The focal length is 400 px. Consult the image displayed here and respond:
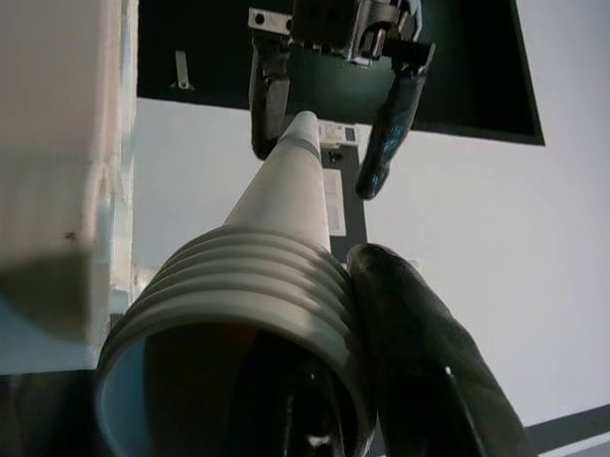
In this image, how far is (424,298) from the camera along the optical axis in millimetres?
67

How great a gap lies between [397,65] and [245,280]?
0.575 feet

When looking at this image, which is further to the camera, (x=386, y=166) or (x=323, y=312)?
(x=386, y=166)

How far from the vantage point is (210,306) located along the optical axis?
0.06 m

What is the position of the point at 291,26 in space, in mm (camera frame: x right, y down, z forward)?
(-7, -108, 212)

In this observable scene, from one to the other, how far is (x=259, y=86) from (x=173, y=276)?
189 millimetres

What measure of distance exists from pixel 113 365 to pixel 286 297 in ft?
0.10

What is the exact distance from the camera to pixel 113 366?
0.07m

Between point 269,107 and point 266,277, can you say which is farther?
point 269,107

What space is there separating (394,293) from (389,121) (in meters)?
0.17

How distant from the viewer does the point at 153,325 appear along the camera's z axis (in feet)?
0.20

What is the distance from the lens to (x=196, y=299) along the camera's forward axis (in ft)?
0.20

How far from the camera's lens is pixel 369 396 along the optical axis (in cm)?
6.5

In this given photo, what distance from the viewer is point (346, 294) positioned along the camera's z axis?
7.5 cm

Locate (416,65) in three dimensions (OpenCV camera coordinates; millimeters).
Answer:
(57, -83, 204)

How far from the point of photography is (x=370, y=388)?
6.5 cm

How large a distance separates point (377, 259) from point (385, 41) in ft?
0.51

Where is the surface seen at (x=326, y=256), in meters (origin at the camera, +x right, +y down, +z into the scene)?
(0.004, 0.006, 0.082)

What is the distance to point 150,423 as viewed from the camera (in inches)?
3.01

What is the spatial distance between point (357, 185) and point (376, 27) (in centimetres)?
8.5

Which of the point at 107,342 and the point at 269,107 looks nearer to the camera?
the point at 107,342
